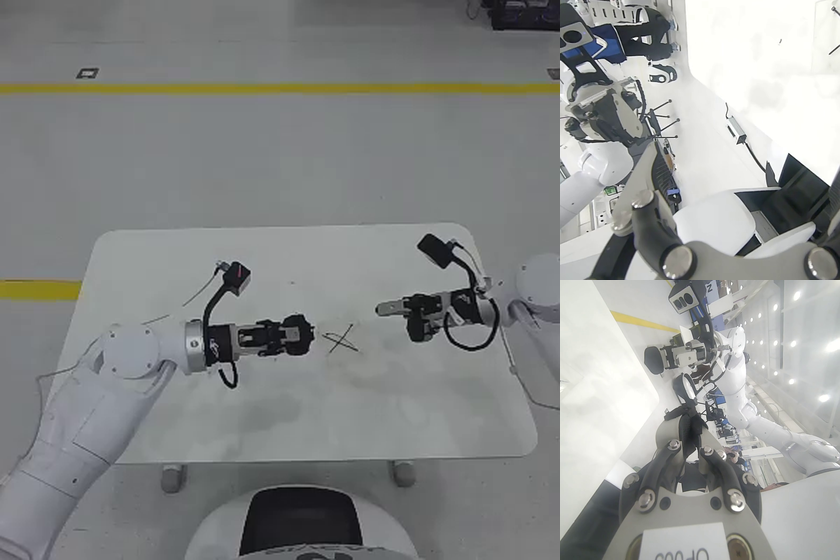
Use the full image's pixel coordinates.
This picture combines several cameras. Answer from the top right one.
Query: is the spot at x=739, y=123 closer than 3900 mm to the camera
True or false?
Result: True
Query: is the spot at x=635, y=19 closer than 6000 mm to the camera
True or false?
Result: True
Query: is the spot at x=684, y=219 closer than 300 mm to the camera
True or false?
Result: False
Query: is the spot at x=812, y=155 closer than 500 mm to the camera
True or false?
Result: True
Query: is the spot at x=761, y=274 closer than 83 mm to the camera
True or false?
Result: True
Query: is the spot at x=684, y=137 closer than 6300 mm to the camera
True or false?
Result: True
